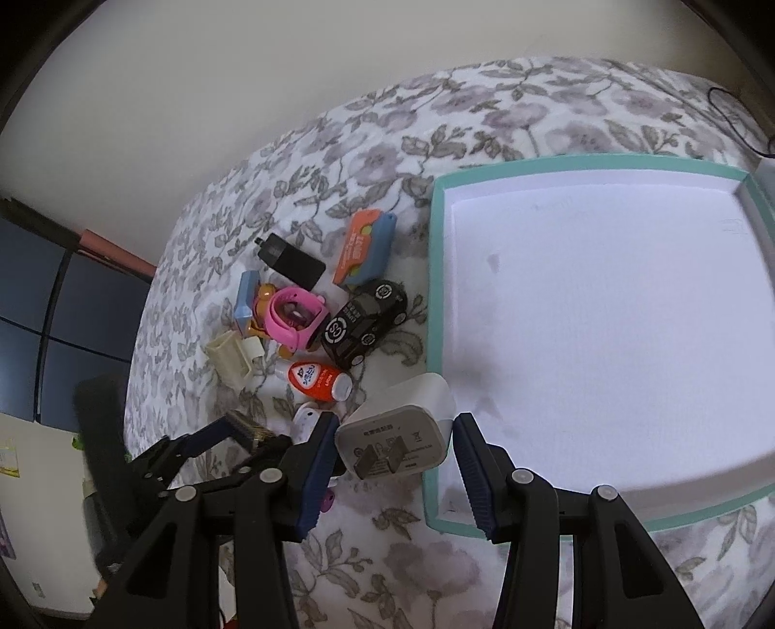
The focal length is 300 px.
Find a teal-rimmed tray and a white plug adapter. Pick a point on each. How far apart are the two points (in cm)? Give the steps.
Teal-rimmed tray: pixel (434, 291), depth ≈ 17.6 cm
White plug adapter: pixel (395, 436), depth ≈ 10.3 cm
Difference across the image ≈ 6.8 cm
Depth difference = 17.6 − 10.3 = 7.3 cm
Total distance = √(difference across the image² + depth difference²) = √(6.8² + 7.3²) = 10.0 cm
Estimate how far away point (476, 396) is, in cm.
17.3
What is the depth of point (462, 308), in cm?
19.1
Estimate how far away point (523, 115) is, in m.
0.206
